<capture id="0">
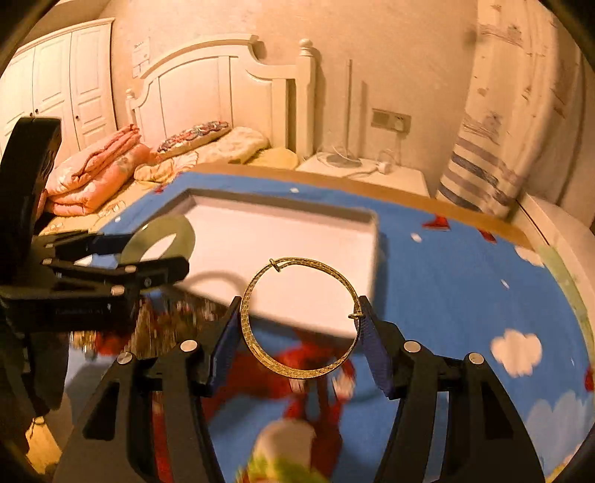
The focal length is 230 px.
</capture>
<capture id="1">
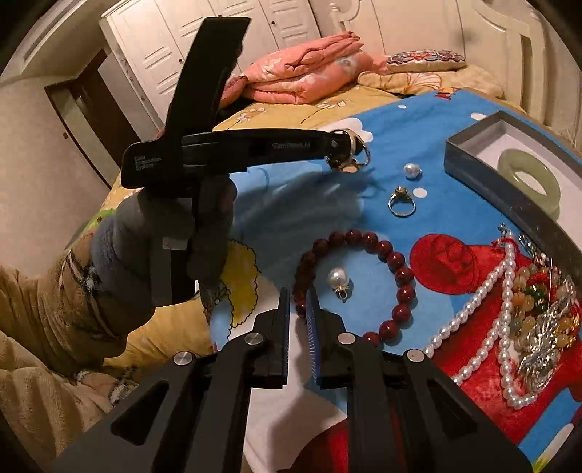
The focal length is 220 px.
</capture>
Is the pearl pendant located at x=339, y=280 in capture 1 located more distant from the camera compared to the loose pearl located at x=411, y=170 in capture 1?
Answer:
No
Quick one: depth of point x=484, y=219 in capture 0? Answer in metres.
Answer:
Maybe 0.330 meters.
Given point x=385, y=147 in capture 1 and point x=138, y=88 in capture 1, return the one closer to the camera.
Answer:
Point x=385, y=147 in capture 1.
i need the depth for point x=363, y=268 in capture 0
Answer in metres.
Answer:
Its depth is about 0.238 meters.
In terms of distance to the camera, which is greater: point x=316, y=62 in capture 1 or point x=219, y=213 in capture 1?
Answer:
It's point x=316, y=62 in capture 1.
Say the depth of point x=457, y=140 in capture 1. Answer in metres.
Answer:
0.151 meters, roughly.
